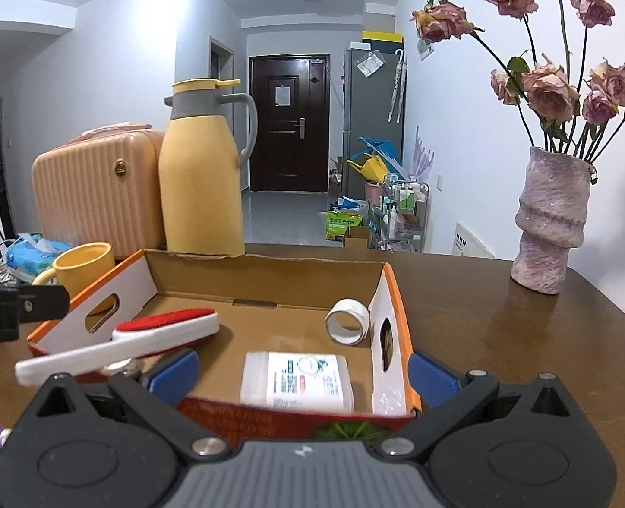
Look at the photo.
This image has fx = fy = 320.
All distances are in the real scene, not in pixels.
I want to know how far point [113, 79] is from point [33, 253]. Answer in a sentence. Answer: That's roughly 2858 mm.
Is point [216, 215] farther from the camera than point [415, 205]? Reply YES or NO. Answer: NO
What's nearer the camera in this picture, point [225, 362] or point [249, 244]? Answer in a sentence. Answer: Point [225, 362] is in front.
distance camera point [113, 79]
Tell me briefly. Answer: Close to 2268 mm.
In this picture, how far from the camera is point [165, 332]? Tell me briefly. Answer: About 259 mm from the camera.
